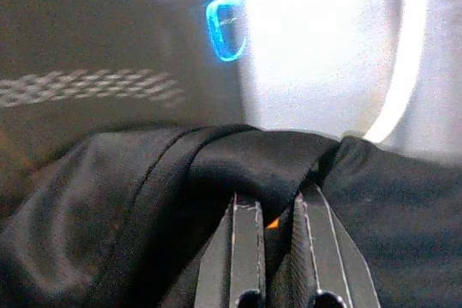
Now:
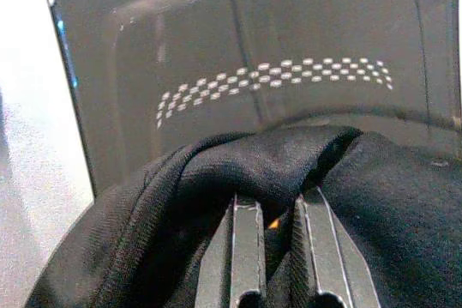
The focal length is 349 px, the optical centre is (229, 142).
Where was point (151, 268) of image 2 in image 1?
on the gripper
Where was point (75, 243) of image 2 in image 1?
on the gripper
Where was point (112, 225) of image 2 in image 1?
on the gripper
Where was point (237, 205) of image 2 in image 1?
on the gripper
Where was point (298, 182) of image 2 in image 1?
on the gripper
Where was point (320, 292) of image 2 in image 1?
on the gripper
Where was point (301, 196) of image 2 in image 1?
on the gripper
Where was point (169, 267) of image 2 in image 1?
on the gripper
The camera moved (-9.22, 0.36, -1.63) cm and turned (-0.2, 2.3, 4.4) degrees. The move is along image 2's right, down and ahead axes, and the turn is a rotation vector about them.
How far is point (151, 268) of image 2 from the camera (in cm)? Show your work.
In image 1: it moves with the camera, so can't triangulate
Depth ≈ 9.8 cm
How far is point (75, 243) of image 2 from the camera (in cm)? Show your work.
In image 1: it moves with the camera, so can't triangulate
Depth ≈ 10.6 cm
